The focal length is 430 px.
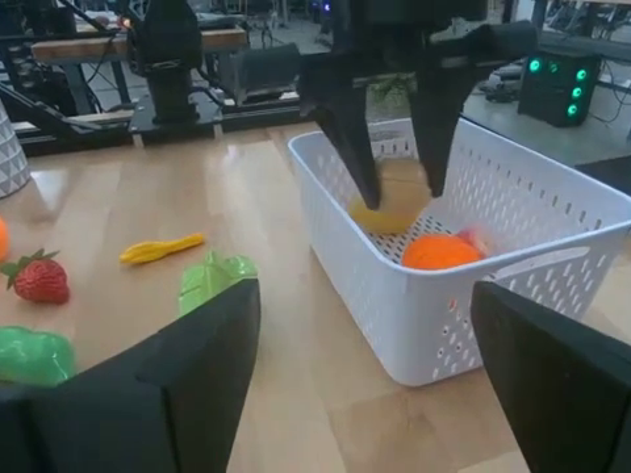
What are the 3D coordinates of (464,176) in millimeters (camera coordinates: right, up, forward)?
(124, 50, 350)

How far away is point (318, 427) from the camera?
0.22 meters

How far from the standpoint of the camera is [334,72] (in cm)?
23.6

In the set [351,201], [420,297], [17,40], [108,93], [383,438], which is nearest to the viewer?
[420,297]

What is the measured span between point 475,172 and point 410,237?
73 mm

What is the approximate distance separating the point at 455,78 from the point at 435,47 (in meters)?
0.02

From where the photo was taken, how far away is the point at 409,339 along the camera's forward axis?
0.20 metres

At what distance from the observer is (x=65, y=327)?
0.948 feet

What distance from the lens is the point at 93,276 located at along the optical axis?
33.7 cm

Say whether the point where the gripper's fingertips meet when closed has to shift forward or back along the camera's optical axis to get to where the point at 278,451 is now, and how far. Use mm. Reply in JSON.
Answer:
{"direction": "forward", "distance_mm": 98}

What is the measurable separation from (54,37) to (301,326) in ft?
6.17

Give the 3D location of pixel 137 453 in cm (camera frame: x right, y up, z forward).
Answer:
(-2.0, -2.4, 4.8)

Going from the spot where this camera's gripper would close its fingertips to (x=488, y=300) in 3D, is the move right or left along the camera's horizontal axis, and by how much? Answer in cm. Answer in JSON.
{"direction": "right", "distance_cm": 2.7}

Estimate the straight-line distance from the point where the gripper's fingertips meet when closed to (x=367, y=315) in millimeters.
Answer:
136

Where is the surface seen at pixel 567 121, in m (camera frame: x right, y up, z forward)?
(1.882, 0.860, 3.111)

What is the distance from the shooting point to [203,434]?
0.07 m

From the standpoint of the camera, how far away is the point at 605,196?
0.24 metres

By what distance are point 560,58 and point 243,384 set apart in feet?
12.11

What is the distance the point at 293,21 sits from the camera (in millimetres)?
4928

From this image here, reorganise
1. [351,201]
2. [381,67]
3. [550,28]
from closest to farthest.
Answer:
[381,67]
[351,201]
[550,28]

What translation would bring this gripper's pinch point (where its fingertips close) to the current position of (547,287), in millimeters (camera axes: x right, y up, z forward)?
(102, -7, 100)

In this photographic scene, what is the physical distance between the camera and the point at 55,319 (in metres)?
0.30

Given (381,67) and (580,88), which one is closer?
(381,67)

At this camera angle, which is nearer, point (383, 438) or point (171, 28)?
point (383, 438)

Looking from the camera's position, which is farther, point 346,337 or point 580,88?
point 580,88

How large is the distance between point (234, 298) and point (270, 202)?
343mm

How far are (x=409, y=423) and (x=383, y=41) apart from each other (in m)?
0.21
